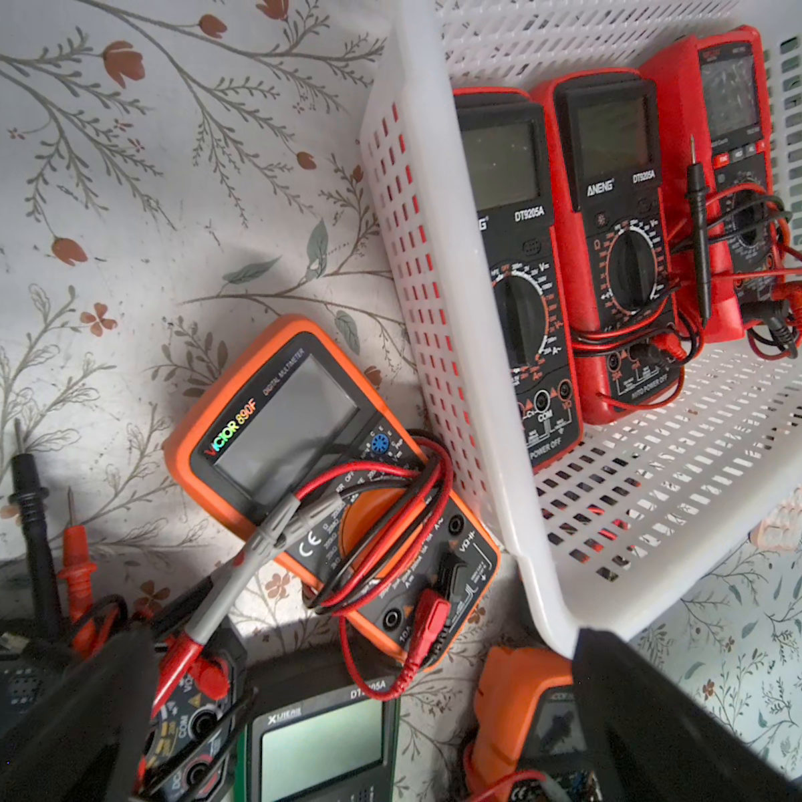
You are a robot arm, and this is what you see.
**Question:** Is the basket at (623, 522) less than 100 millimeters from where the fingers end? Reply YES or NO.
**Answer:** NO

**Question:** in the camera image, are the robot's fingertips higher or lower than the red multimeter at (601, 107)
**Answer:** lower

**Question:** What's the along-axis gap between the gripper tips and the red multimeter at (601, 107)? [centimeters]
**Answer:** ~22.3 centimeters

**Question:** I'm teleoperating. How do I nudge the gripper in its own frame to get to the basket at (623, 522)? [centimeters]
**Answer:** right 13.2 centimeters, down 6.3 centimeters, forward 11.1 centimeters

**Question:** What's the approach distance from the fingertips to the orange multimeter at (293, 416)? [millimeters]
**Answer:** ~96 millimeters

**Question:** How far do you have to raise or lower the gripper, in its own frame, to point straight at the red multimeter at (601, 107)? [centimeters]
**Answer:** up 11.1 centimeters

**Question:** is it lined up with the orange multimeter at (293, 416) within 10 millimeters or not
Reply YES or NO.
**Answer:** NO

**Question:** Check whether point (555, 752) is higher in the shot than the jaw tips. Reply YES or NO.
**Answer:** NO

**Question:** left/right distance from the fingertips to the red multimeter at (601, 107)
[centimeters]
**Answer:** right 13.2 centimeters

